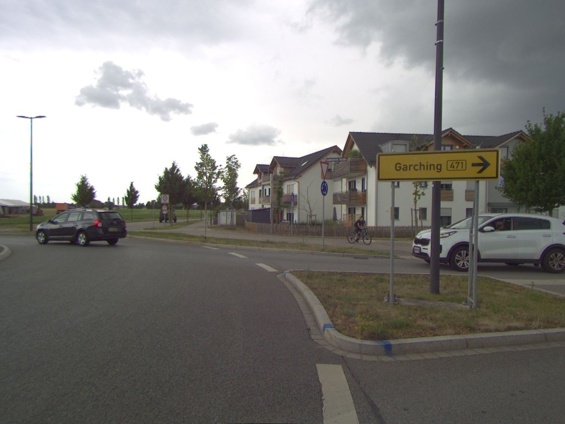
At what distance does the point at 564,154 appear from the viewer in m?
17.6

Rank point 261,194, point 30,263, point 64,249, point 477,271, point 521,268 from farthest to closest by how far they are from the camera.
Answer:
1. point 261,194
2. point 64,249
3. point 521,268
4. point 477,271
5. point 30,263

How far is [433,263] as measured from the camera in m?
10.9

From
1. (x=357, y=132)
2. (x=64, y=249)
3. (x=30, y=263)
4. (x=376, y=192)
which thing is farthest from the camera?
(x=376, y=192)

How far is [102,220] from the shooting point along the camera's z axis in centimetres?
1382

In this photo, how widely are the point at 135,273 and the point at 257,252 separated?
18.3ft

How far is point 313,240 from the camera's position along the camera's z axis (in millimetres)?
19505

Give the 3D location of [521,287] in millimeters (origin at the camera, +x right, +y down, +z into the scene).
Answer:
(4580, 1402, 6901)

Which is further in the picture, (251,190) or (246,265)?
(251,190)

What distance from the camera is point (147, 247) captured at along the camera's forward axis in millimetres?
13240

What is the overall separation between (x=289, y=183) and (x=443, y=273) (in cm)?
3801

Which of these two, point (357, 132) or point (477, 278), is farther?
point (477, 278)

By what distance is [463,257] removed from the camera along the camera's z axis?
9860 millimetres

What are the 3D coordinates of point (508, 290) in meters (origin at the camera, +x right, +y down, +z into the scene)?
(4.31, 1.45, 6.83)

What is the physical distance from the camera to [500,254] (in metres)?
10.2

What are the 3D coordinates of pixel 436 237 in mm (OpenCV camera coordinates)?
(4451, 708, 10253)

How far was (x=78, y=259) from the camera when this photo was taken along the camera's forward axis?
959 centimetres

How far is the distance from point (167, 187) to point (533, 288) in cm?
3391

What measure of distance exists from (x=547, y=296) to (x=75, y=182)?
47.3m

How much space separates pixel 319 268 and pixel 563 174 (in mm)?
15617

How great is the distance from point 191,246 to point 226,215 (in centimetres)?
2470

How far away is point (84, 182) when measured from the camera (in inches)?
1666

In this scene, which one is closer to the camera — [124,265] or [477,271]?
[124,265]
